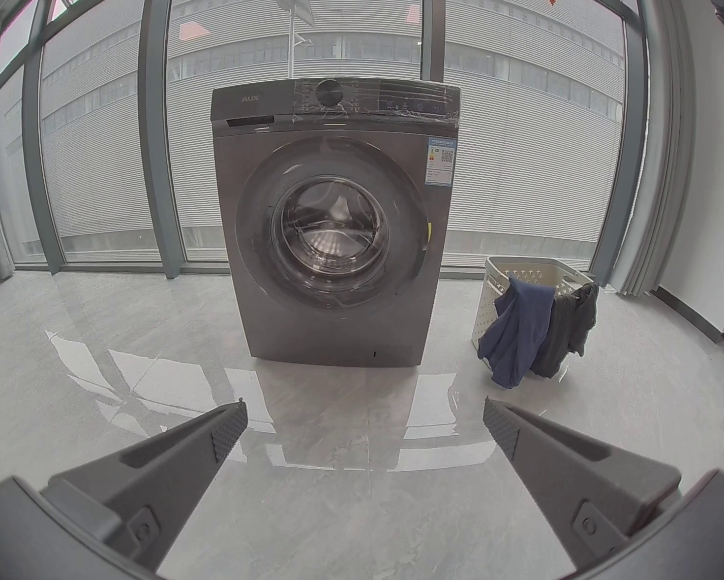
true distance the spot at pixel (367, 258) to the spot at pixel (229, 113) (cm): 48
sensor-to-spot at pixel (158, 131) distance (cm): 101
farther of the spot at pixel (367, 258) and the spot at pixel (475, 116): spot at pixel (475, 116)
the spot at pixel (341, 508) distance to camera (cm): 46
depth of the spot at pixel (154, 151) (cm): 103
